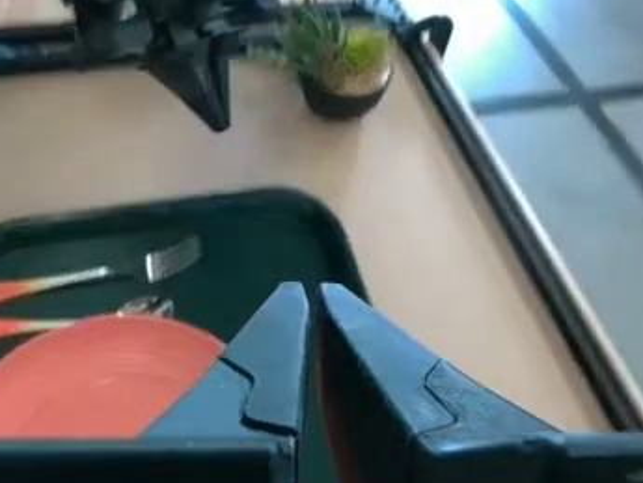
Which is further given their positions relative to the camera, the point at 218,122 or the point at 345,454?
the point at 218,122

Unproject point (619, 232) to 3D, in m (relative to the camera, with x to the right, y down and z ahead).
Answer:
(0.911, -0.031, 1.954)

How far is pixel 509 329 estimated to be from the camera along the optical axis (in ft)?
1.864

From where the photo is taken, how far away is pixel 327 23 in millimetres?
635

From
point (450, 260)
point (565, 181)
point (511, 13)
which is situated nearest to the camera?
point (450, 260)

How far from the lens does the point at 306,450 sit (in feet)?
1.546

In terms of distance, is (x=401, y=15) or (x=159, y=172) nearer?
(x=159, y=172)

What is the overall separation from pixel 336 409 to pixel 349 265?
46.8 centimetres

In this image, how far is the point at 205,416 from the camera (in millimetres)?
62

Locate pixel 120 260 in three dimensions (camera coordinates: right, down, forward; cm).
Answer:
(-18.4, 1.7, 54.4)

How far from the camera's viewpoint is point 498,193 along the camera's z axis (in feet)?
2.146

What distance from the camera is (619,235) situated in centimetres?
194.9

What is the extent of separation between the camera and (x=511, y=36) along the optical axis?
2511 millimetres

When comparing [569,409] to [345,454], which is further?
[569,409]

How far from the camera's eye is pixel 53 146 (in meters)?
0.614

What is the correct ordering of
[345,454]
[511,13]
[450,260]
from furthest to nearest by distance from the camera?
1. [511,13]
2. [450,260]
3. [345,454]

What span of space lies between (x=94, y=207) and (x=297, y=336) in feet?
1.777

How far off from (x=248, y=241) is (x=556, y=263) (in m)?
0.295

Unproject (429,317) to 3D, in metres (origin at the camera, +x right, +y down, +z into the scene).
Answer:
(0.096, 0.068, 0.563)

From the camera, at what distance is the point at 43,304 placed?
0.507m

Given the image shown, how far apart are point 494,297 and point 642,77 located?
89.49 inches

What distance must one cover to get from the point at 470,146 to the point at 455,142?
0.019m

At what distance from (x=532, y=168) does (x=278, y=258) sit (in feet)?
5.539
